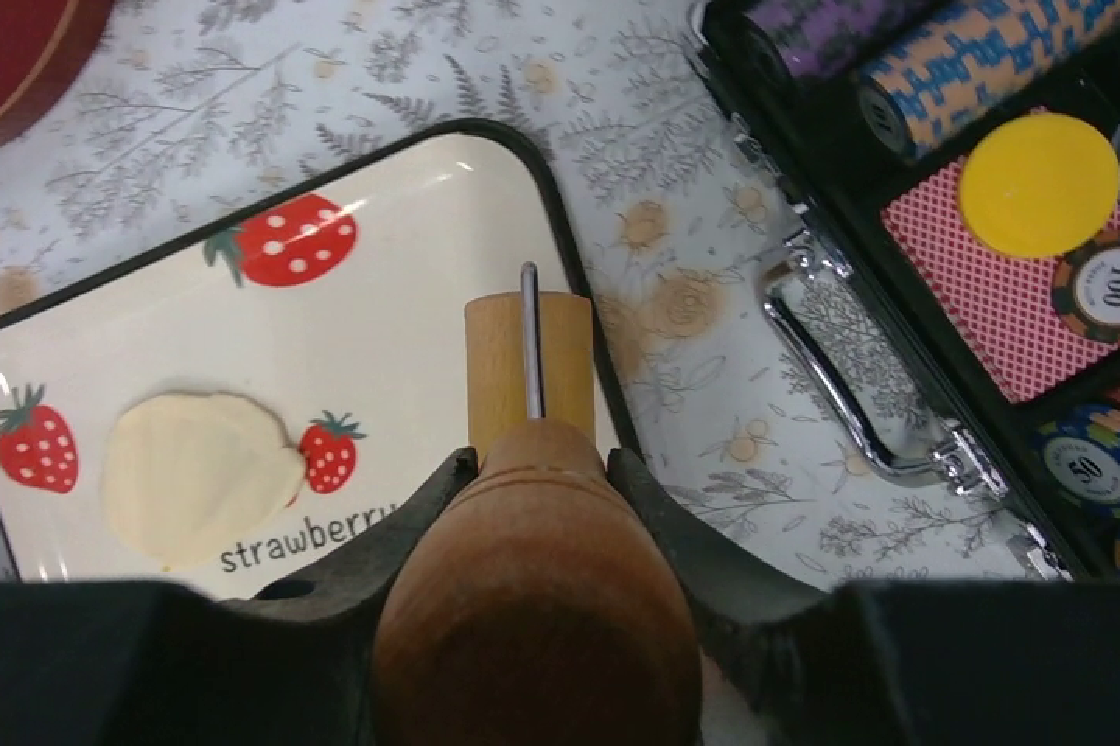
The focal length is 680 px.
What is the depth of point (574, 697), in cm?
7.2
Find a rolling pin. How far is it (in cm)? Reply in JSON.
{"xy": [537, 651], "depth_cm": 7.3}
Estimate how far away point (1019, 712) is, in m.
0.030
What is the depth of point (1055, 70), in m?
0.224
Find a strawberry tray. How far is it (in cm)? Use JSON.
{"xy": [290, 310], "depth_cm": 33.4}
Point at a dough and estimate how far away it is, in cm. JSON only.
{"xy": [203, 474], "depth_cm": 35.2}
